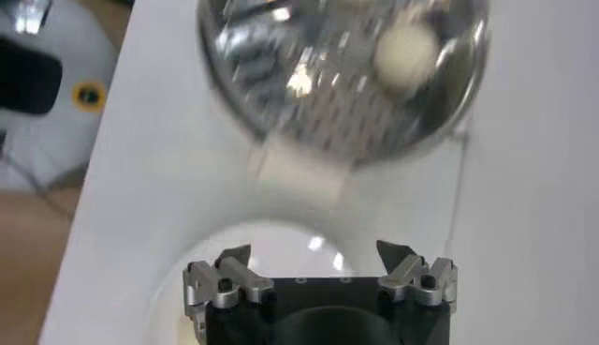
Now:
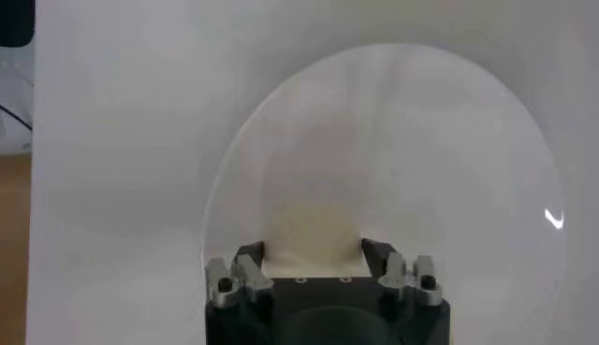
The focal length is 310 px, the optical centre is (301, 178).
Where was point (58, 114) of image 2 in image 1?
[83, 236]
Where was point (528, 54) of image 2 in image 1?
[359, 223]
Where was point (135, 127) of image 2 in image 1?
[123, 246]
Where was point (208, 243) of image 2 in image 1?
[150, 316]
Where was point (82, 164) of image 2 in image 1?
[90, 263]
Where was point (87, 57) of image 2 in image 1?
[105, 207]
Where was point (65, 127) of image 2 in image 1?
[85, 243]
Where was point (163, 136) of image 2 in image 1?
[138, 252]
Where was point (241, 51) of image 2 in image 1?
[190, 210]
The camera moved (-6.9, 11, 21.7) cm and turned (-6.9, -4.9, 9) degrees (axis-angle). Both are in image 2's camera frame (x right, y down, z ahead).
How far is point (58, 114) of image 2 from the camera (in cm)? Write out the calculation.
Same point in image 1: (83, 236)
Lens distortion: small
With the camera's turn undone = (83, 236) rotated by (6.9, 4.9, -9) degrees = (132, 225)
Shift in y = 225 - 114 = 111 px
Pixels from centre = 225 - 178 = 47 px
Depth = (focal length · move down - pixels from centre · move ahead) / shift = (310 · 11 - 47 · 21.7) / 111 = (3410 - 1019.9) / 111 = 2390.1 / 111 = 21.5 cm
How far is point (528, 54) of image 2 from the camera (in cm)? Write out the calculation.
Same point in image 1: (359, 223)
Lens distortion: small
With the camera's turn undone = (359, 223) rotated by (6.9, 4.9, -9) degrees = (390, 174)
Shift in x = 390 - 528 = -138 px
Pixels from centre = 390 - 301 = 89 px
Depth = (focal length · move right - pixels from centre · move ahead) / shift = (310 · (-6.9) - 89 · 21.7) / (-138) = (-2139 - 1931.3) / (-138) = -4070.3 / (-138) = 29.5 cm
